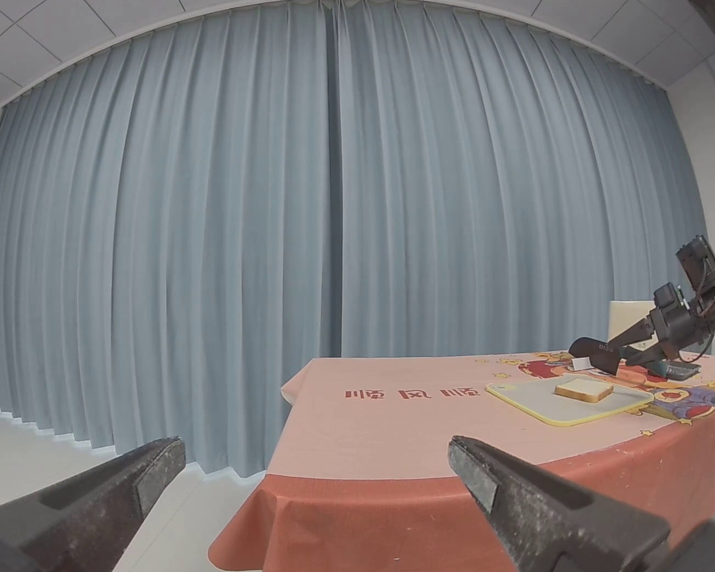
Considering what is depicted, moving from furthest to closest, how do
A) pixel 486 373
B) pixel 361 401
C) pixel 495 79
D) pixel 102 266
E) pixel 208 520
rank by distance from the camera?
pixel 495 79 → pixel 102 266 → pixel 208 520 → pixel 486 373 → pixel 361 401

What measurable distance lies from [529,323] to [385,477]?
4.597ft

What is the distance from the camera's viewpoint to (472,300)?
1293 mm

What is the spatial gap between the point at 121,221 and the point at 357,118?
1357 mm

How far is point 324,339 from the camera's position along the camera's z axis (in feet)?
3.970

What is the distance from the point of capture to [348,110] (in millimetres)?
1289

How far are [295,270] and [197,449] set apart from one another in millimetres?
1068

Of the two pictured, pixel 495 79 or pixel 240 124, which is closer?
pixel 240 124

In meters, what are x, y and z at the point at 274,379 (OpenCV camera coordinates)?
(-0.366, 0.420, 1.188)

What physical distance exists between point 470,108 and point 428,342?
1.253m

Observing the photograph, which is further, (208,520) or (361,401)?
(208,520)

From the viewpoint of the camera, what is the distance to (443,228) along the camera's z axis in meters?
1.316

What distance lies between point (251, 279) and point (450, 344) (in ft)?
3.171

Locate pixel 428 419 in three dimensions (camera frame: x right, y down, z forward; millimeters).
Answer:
(100, 177, 359)

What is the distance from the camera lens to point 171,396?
1.151 m

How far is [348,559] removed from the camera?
0.551 feet

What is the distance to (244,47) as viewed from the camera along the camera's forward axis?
1.294 meters

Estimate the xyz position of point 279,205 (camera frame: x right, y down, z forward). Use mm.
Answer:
(-345, -373, 1231)

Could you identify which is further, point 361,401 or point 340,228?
point 340,228

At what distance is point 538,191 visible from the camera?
1.344m

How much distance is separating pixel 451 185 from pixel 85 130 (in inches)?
88.37

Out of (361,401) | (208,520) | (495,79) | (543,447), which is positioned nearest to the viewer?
(543,447)

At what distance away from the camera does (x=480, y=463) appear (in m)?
0.081
